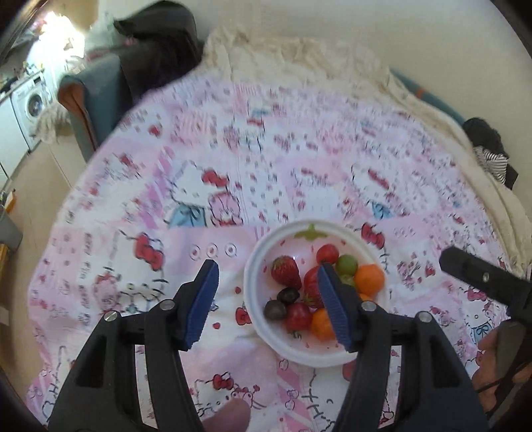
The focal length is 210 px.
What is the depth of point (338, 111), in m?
0.571
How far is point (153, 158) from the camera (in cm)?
28.9
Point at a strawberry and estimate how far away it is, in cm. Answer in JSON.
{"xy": [285, 272], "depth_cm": 22.9}
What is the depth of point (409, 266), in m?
0.273
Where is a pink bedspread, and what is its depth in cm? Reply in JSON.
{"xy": [211, 162], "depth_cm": 33.4}
